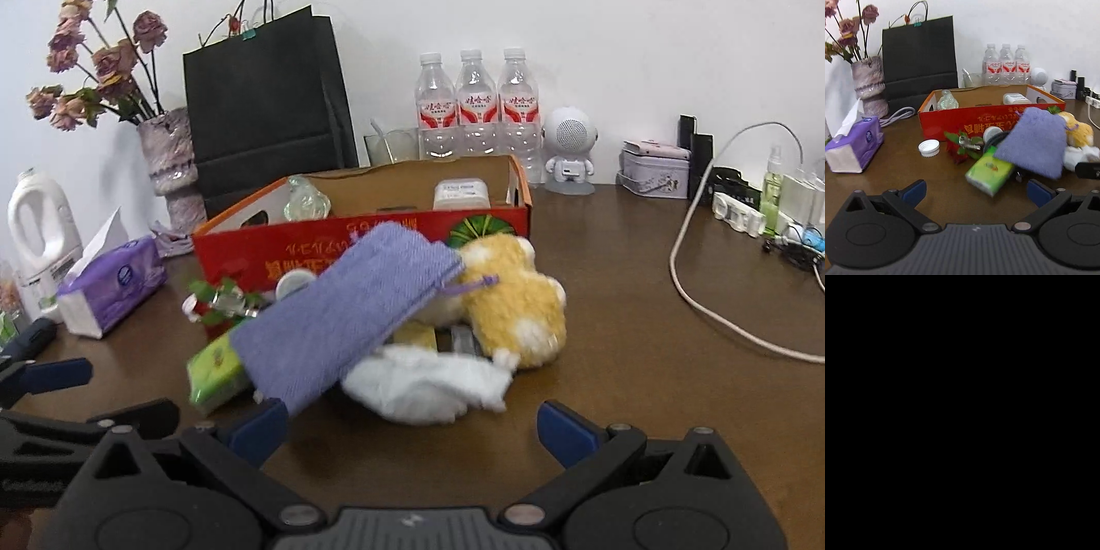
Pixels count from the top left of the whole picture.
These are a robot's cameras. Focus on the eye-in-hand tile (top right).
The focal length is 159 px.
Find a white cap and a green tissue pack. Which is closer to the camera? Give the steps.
White cap: at (928, 148), depth ≈ 27.6 cm
Green tissue pack: at (989, 171), depth ≈ 20.4 cm
Depths: 20.4 < 27.6
Closer: green tissue pack
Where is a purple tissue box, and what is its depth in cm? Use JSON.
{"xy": [855, 148], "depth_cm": 22.2}
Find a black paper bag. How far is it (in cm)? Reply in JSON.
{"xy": [918, 63], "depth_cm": 43.5}
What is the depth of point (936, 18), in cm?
38.0
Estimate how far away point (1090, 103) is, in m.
0.538
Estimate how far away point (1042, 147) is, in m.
0.215
